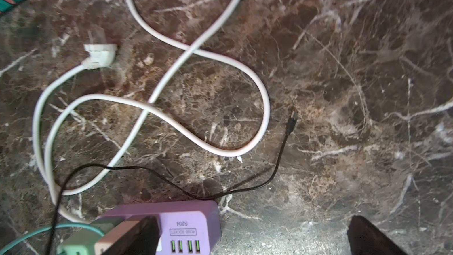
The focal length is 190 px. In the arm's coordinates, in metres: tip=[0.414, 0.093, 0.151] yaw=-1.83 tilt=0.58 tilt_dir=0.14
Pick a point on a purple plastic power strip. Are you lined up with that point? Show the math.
Purple plastic power strip: pixel (190, 219)
Spot straight below the gripper: (281, 169)
Gap right in the image ≈ -0.098 m
Gap up in the image ≈ -0.051 m
Image right, in the arm's axes = (cos(yaw), sin(yaw)) = (cos(-1.83), sin(-1.83)) = (-0.256, -0.967)
Image up, in the arm's axes = (-sin(yaw), cos(yaw)) = (0.967, -0.256)
Move = gap right * image right + gap up * image up = -0.098 * (-0.256, -0.967) + (-0.051) * (0.967, -0.256) = (-0.024, 0.108) m
Goal = tip + move = (0.414, 0.093) + (-0.024, 0.108) = (0.390, 0.201) m
Length of the move = sqrt((-0.024)^2 + 0.108^2) = 0.111 m
Lined up (within 0.02 m)? 0.111 >= 0.02, so no
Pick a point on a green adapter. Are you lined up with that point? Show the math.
Green adapter: pixel (76, 245)
Spot straight below the gripper: (281, 169)
Gap right in the image ≈ -0.196 m
Gap up in the image ≈ -0.067 m
Image right, in the arm's axes = (cos(yaw), sin(yaw)) = (cos(-1.83), sin(-1.83)) = (-0.256, -0.967)
Image up, in the arm's axes = (-sin(yaw), cos(yaw)) = (0.967, -0.256)
Move = gap right * image right + gap up * image up = -0.196 * (-0.256, -0.967) + (-0.067) * (0.967, -0.256) = (-0.015, 0.207) m
Goal = tip + move = (0.414, 0.093) + (-0.015, 0.207) = (0.399, 0.300) m
Length of the move = sqrt((-0.015)^2 + 0.207^2) = 0.208 m
Lined up (within 0.02 m)? 0.208 >= 0.02, so no
